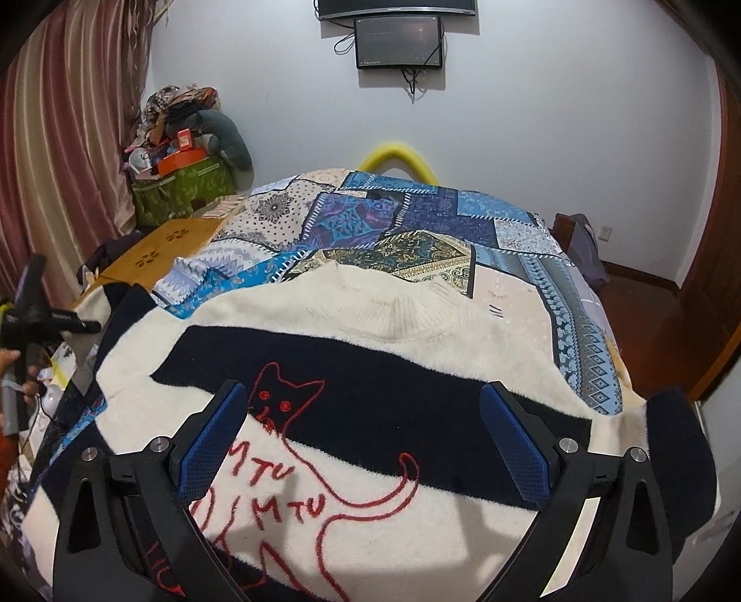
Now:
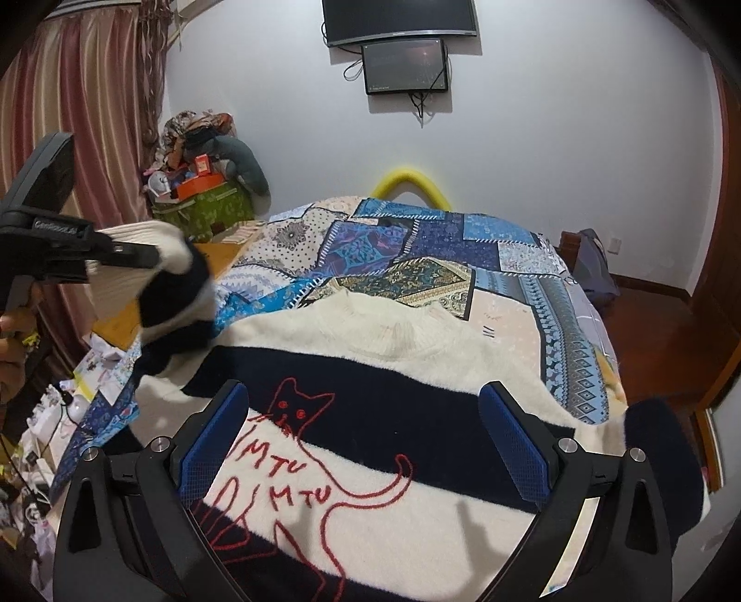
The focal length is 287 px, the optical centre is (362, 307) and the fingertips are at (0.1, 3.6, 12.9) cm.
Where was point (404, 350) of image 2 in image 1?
[405, 330]
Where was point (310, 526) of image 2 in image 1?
[303, 546]
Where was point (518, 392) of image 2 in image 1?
[530, 381]
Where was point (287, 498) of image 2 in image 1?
[273, 512]
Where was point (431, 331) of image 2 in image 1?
[435, 308]
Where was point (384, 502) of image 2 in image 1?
[389, 511]
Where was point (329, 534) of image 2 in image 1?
[327, 555]
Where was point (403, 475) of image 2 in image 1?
[408, 478]
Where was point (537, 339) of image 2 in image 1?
[547, 321]
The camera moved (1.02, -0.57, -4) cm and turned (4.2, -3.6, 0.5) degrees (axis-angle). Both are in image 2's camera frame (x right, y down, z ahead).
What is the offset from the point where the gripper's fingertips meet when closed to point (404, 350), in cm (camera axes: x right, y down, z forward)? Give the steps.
Same point in image 1: (405, 330)
Lens distortion: small
With the camera's turn undone = (405, 330) rotated by (-4.2, 3.6, -0.5) degrees = (424, 351)
Disparity in x = 424 - 404 = 20 px
Pixels from centre = 424 - 362 = 62 px
Depth = (focal length × move right - pixels from centre × move ahead) / disparity = (287 × 1.02 - 62 × (-4)) / 20 = (292.74 - (-248)) / 20 = 540.74 / 20 = 27.0 cm
Right of the camera ≈ 4.1 cm
Down from the camera ≈ 4.2 cm
Offset = (right, down, depth) - fingertips = (4.1, 4.2, 27.0) - (0.1, 3.6, 12.9) = (4.0, 0.6, 14.1) cm
Between the fingers? no
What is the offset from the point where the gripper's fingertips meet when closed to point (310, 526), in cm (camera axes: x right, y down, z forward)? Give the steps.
Same point in image 1: (303, 546)
Lens distortion: too large to triangulate
Depth ≈ 14.4 cm
Right of the camera ≈ -3.3 cm
Down from the camera ≈ 14.2 cm
Offset = (right, down, depth) - fingertips = (-3.3, 14.2, 14.4) - (0.1, 3.6, 12.9) = (-3.4, 10.6, 1.5) cm
Between the fingers? no
